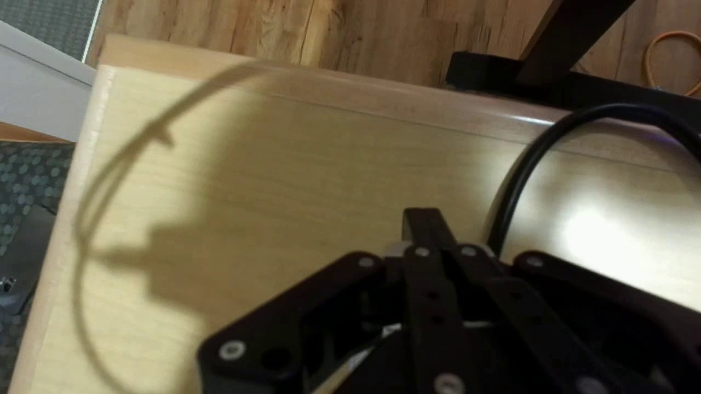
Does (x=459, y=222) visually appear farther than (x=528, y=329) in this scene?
Yes

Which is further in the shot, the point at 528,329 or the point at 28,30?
the point at 28,30

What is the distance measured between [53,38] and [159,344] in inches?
51.64

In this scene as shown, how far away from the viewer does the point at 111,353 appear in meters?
0.23

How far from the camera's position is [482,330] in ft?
0.32

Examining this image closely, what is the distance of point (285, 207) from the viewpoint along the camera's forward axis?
221 millimetres

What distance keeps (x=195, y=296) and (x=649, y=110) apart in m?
0.25

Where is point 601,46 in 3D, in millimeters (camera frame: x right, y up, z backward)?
(588, 359, -953)

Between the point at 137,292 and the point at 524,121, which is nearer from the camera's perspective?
the point at 524,121

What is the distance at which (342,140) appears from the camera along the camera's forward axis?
0.720 feet

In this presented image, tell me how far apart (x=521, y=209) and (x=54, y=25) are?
143.4cm

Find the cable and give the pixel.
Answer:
(518,175)

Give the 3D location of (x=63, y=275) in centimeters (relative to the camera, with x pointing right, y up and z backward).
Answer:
(-17.0, -4.6, -23.7)

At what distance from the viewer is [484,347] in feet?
0.29

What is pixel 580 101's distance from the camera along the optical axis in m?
0.87

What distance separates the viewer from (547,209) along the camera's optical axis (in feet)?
0.66

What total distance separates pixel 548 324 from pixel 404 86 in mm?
160

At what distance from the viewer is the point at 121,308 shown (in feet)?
0.75
